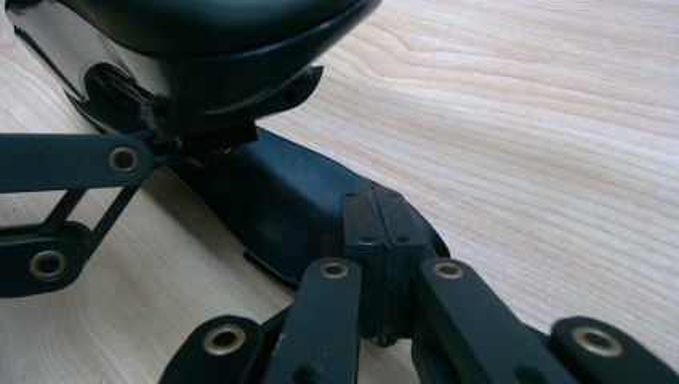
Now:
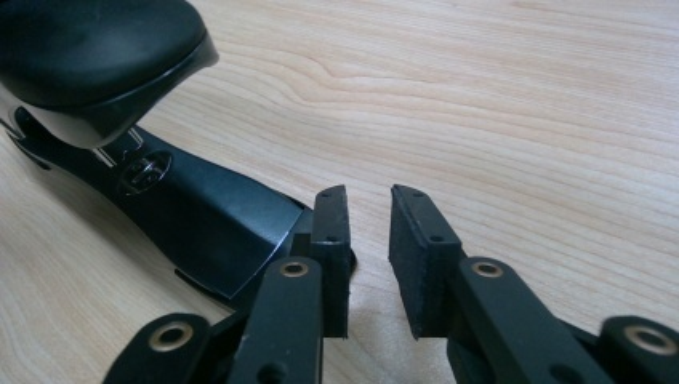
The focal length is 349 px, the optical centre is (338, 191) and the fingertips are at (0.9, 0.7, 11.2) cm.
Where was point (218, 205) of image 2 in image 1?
[291, 185]
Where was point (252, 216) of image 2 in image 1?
[328, 199]
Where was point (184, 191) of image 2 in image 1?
[254, 167]
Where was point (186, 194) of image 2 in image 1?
[256, 171]
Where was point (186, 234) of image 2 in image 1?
[257, 215]
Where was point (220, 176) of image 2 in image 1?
[294, 154]
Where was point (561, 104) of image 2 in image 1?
out of view
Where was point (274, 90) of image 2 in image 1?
[344, 62]
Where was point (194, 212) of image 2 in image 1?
[265, 191]
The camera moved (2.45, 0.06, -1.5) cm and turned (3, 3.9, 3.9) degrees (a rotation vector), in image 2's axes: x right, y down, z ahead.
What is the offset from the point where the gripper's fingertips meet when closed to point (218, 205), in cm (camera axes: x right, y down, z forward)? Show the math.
In image 1: (291, 185)
Lens distortion: small
Corrected for the turn = (291, 185) rotated by (-3, -3.9, -3.9) degrees = (267, 207)
Disparity in x = 267 - 218 = 49 px
Pixels from centre = 267 - 338 = -71 px
Depth = (focal length * move right - pixels from centre * move ahead) / disparity = (349 * 2.45 - (-71) * (-1.5)) / 49 = (855.05 - 106.5) / 49 = 748.55 / 49 = 15.3 cm
Right of the camera = (x - centre x) * depth / focal length = (218 - 338) * 15.3 / 349 = -5.3 cm
Down from the camera = (y - centre y) * depth / focal length = (205 - 191) * 15.3 / 349 = 0.6 cm
From the fingertips = (right, down, depth) - fingertips = (-5.3, 0.6, 15.3) - (0.9, 0.7, 11.2) = (-6.2, -0.1, 4.1) cm
Is that point where the fingertips would close? no
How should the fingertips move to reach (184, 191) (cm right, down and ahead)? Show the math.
In image 1: (254, 167)
Lens distortion: small
Corrected for the turn = (254, 167) rotated by (-3, -3.9, -3.9) degrees = (228, 192)
Disparity in x = 228 - 184 = 44 px
Pixels from centre = 228 - 338 = -110 px
Depth = (focal length * move right - pixels from centre * move ahead) / disparity = (349 * 2.45 - (-110) * (-1.5)) / 44 = (855.05 - 165) / 44 = 690.05 / 44 = 15.7 cm
Right of the camera = (x - centre x) * depth / focal length = (184 - 338) * 15.7 / 349 = -6.9 cm
Down from the camera = (y - centre y) * depth / focal length = (191 - 191) * 15.7 / 349 = 0.0 cm
From the fingertips = (right, down, depth) - fingertips = (-6.9, 0.0, 15.7) - (0.9, 0.7, 11.2) = (-7.8, -0.7, 4.5) cm
Is that point where the fingertips would close? no
